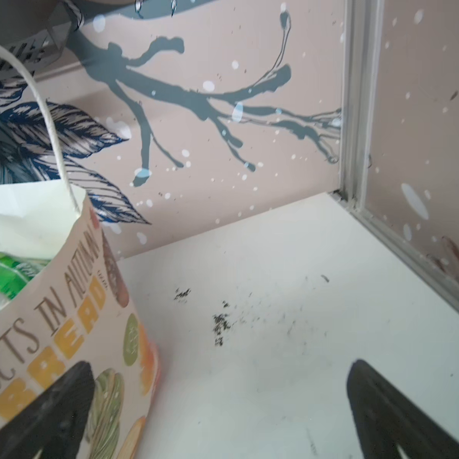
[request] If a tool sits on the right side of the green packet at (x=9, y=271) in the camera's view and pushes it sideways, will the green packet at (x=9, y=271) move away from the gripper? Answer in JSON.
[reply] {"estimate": "yes"}
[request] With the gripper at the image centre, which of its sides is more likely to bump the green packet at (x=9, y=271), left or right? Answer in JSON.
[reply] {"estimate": "left"}
